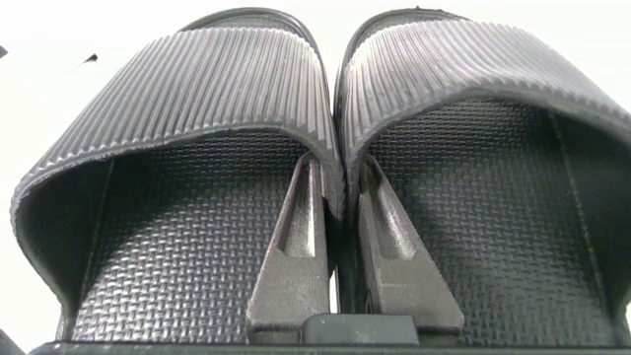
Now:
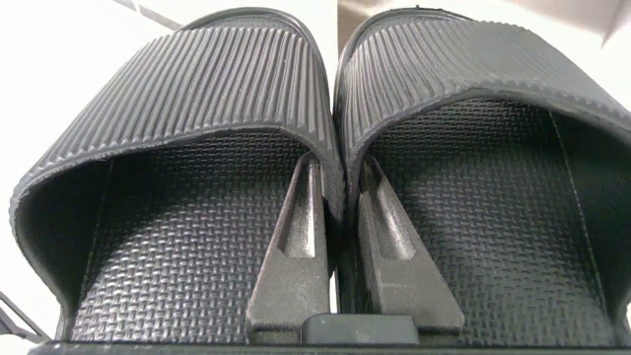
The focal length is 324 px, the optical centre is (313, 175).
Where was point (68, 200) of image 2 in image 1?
on the gripper
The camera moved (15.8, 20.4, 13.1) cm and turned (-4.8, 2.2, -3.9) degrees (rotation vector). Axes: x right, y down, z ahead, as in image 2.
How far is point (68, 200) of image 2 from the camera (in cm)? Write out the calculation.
In image 1: it moves with the camera, so can't triangulate
Depth ~ 12.5 cm
